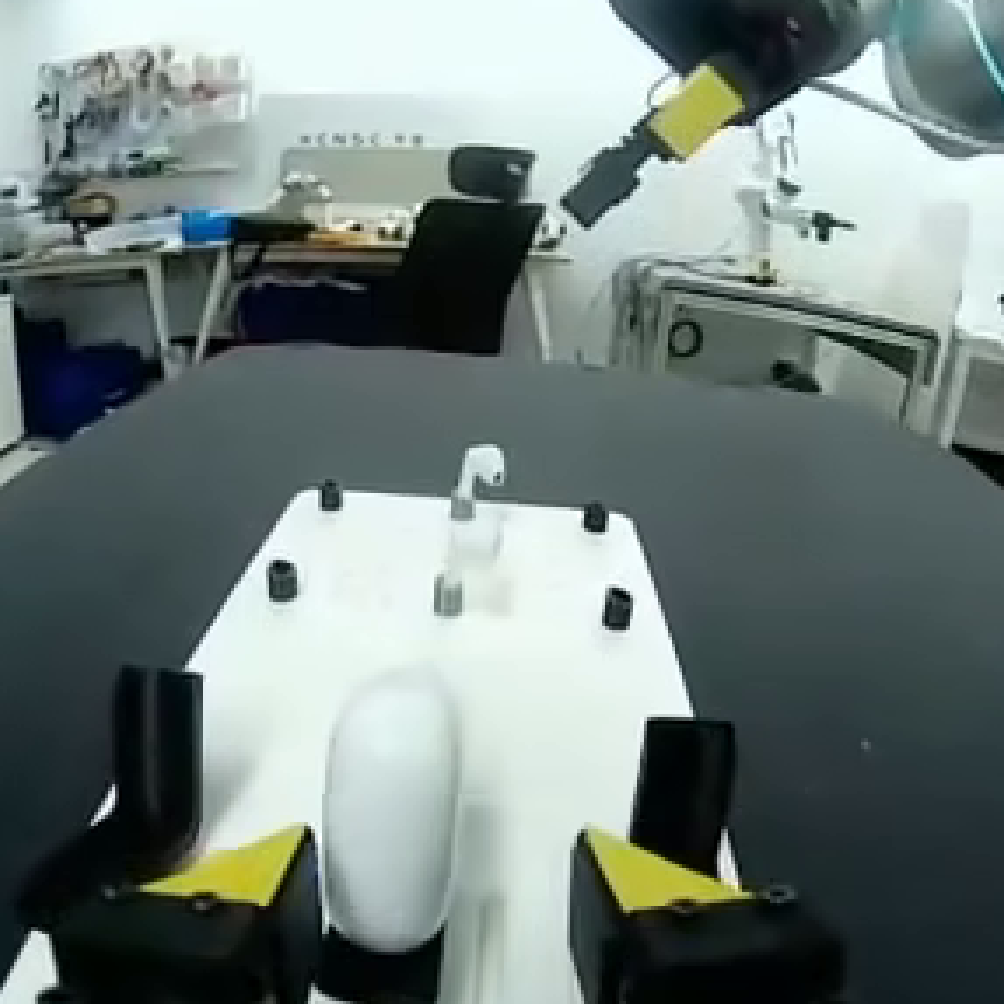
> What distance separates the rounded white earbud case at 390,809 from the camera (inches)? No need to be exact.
4 in
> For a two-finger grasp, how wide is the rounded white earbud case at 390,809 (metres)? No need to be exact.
0.02 m
